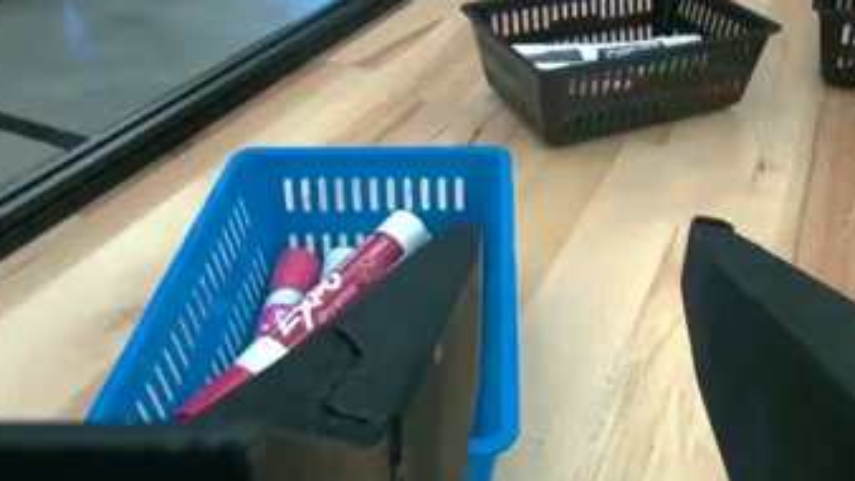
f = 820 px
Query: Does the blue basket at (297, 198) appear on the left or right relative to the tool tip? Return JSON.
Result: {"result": "left"}
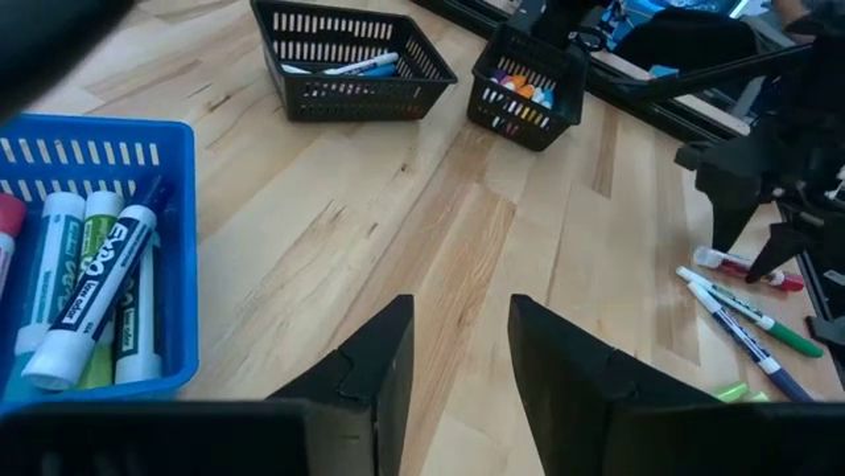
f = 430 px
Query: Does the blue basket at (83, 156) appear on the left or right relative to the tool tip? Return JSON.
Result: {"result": "left"}
